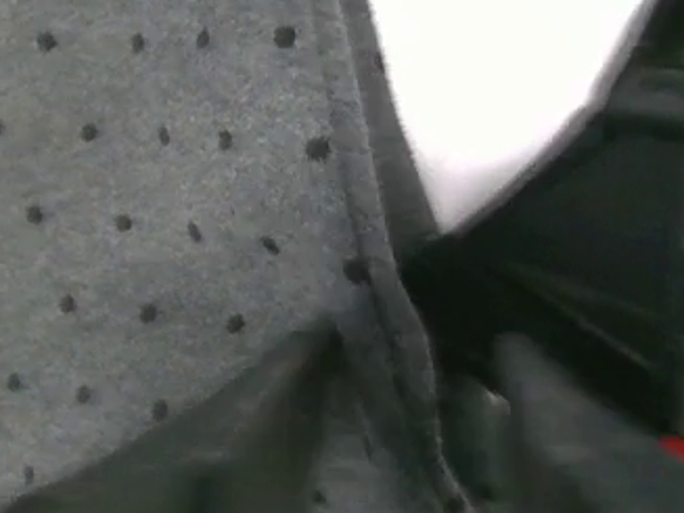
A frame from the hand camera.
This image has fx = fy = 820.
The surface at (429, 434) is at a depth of 18.2 cm.
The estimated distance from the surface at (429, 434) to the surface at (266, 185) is 6.7 cm.
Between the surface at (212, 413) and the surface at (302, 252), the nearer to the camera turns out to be the surface at (212, 413).
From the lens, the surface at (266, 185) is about 16.0 cm away.
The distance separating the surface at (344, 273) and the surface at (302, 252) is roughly 0.9 cm.
